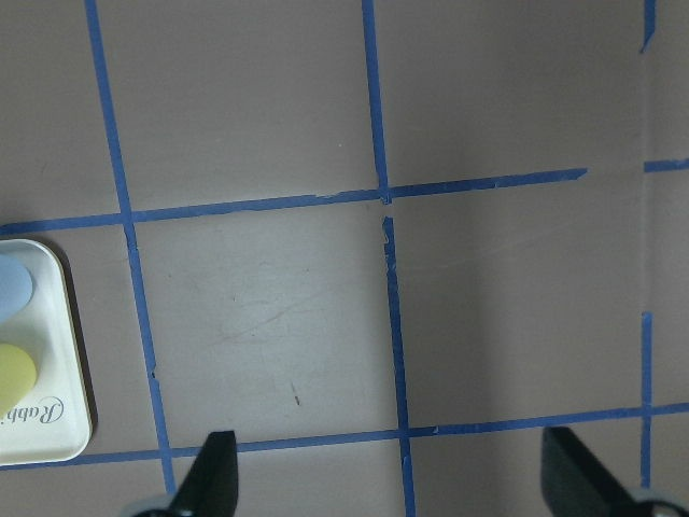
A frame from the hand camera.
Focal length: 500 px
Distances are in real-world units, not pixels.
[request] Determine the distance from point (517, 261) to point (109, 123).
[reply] 15.6 in.
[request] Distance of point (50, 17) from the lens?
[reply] 17.1 in.
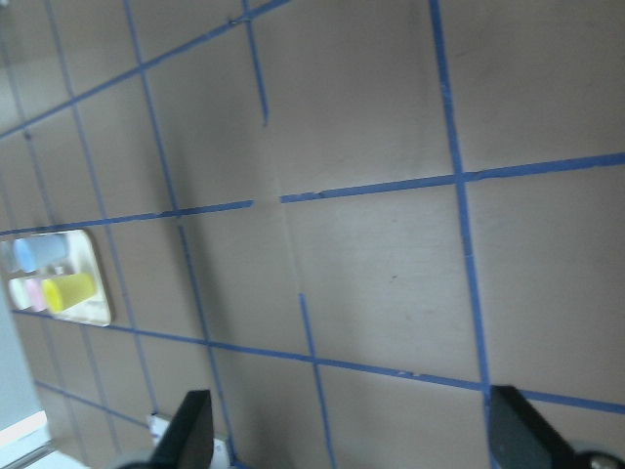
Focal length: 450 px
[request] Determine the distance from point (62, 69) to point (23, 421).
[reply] 44.2 in.
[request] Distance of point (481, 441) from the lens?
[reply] 20.8 in.
